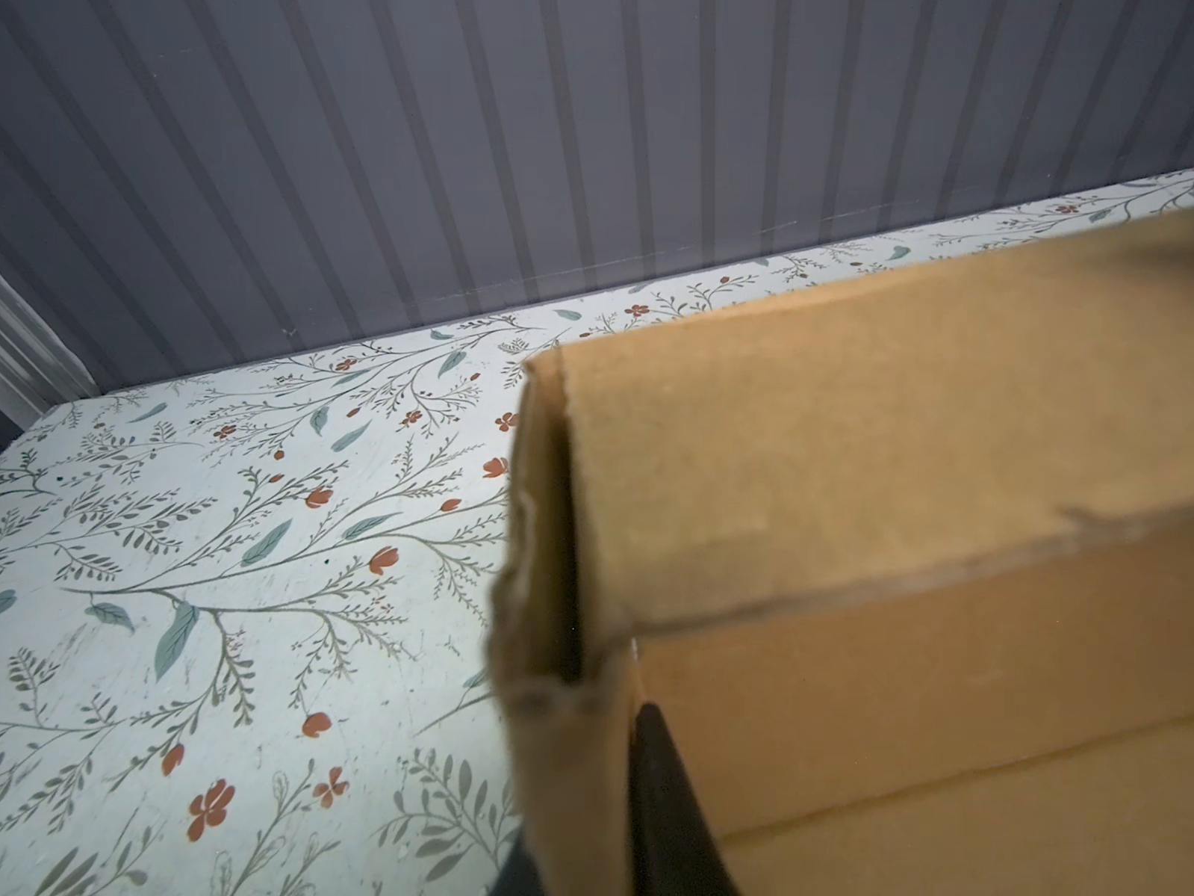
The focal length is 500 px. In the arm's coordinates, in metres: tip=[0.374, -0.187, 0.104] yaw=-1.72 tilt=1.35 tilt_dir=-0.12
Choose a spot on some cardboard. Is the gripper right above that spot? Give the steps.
Cardboard: pixel (1083, 442)
Where the gripper would land: (605, 739)
Gap right in the image: about 0.063 m
Gap up in the image: about 0.004 m
Image right, in the arm's axes = (cos(yaw), sin(yaw)) = (cos(-1.72), sin(-1.72)) = (-0.149, -0.989)
Image up, in the arm's axes = (-sin(yaw), cos(yaw)) = (0.989, -0.149)
Move = gap right * image right + gap up * image up = 0.063 * (-0.149, -0.989) + 0.004 * (0.989, -0.149) = (-0.005, -0.063) m
New position = tip + move = (0.374, -0.187) + (-0.005, -0.063) = (0.369, -0.250) m
Length of the move = sqrt((-0.005)^2 + (-0.063)^2) = 0.063 m
Lined up (within 0.02 m)? 0.063 >= 0.02, so no
